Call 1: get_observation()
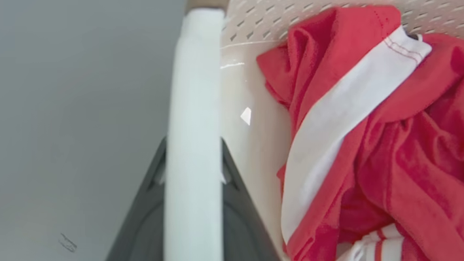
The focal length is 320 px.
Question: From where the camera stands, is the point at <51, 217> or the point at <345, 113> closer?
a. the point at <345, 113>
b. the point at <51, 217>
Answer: a

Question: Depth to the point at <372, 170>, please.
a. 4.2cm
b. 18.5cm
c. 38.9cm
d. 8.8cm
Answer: b

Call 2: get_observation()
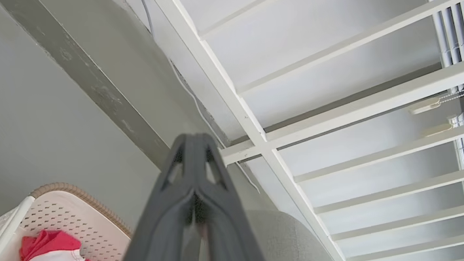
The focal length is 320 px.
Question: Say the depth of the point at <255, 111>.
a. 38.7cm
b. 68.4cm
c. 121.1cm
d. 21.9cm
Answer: c

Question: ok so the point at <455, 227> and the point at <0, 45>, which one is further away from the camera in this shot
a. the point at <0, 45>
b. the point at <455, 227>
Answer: b

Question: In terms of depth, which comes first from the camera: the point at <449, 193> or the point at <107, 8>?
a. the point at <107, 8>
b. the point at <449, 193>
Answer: a

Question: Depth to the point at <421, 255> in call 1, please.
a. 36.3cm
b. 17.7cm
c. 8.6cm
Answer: b

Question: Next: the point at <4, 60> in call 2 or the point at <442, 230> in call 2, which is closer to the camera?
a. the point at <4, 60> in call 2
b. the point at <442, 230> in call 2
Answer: a

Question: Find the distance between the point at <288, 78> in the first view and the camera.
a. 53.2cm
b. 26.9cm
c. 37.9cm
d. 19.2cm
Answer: d

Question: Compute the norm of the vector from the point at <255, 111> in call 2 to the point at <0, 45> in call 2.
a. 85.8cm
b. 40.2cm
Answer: a

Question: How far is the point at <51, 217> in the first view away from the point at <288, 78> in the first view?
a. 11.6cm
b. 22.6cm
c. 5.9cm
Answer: b

